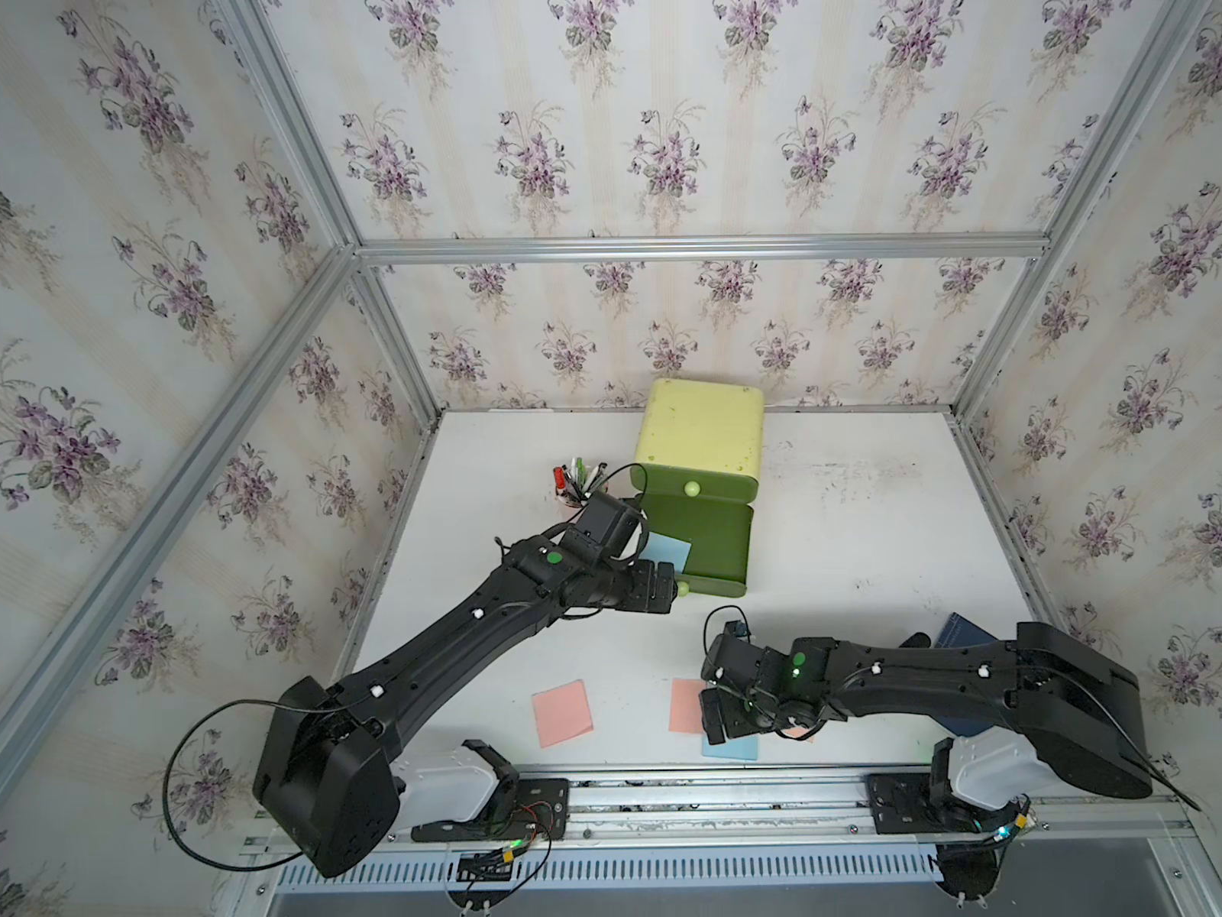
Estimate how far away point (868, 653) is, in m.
0.557
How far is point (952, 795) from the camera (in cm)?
63.1
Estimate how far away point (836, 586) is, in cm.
97.2
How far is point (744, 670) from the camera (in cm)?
63.0
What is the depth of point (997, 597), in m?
0.954
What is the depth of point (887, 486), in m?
1.115
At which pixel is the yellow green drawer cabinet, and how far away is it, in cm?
(698, 442), 89.0 cm
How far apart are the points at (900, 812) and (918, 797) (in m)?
0.035
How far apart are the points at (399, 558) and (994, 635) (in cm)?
107.8
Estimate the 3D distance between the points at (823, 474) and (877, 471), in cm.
11.1
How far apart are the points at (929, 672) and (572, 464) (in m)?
0.648
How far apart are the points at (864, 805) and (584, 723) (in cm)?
40.7
